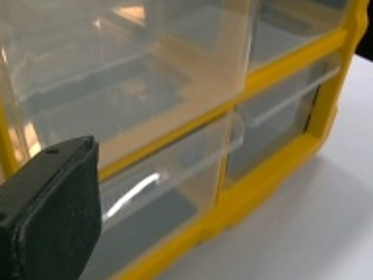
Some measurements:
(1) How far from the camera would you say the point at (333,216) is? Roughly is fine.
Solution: Around 32 centimeters.
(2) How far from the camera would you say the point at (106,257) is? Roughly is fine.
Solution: Around 23 centimeters.
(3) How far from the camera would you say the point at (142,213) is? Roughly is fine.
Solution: Around 24 centimeters.
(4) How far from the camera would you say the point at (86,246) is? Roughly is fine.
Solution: Around 10 centimeters.
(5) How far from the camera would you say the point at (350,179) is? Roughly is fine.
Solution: Around 35 centimeters.
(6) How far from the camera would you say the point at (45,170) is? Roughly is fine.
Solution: Around 9 centimeters.
